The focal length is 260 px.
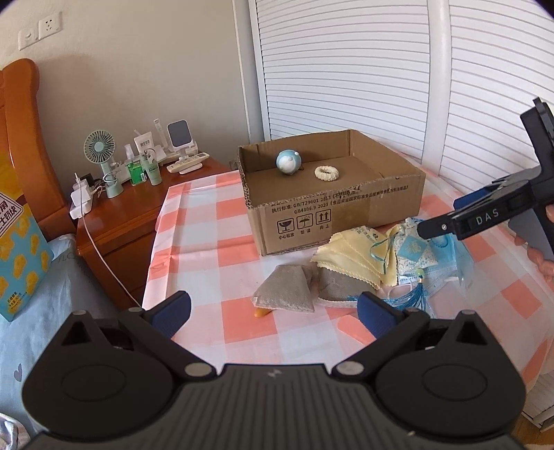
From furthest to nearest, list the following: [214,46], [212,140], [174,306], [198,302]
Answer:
[212,140]
[214,46]
[198,302]
[174,306]

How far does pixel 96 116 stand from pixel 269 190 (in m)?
0.730

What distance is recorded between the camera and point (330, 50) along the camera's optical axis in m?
0.605

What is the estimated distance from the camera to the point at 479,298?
8.95 inches

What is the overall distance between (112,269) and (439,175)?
0.826 metres

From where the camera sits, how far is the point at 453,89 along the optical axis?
36.8cm

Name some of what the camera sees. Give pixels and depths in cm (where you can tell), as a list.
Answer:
- wooden nightstand (114, 215): 57.9 cm
- blue patterned sachet (414, 251): 25.8 cm
- cream ring (326, 172)
- blue round plush (288, 162): 45.4 cm
- cardboard box (346, 215): 31.8 cm
- yellow cloth (353, 256): 28.6 cm

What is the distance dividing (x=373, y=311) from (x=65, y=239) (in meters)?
0.776

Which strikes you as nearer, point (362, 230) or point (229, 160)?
point (362, 230)

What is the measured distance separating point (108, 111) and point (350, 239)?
2.907 ft

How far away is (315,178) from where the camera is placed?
1.505 ft

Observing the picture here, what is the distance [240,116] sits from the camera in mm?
1018

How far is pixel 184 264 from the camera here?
330mm

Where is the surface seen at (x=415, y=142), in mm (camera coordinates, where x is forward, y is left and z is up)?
(545, -349, 220)

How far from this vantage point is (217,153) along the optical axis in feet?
3.436

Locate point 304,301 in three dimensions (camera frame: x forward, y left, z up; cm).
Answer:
(23.8, -2.8, -6.6)

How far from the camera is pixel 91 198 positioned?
0.625 m

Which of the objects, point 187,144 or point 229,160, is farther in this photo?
point 229,160
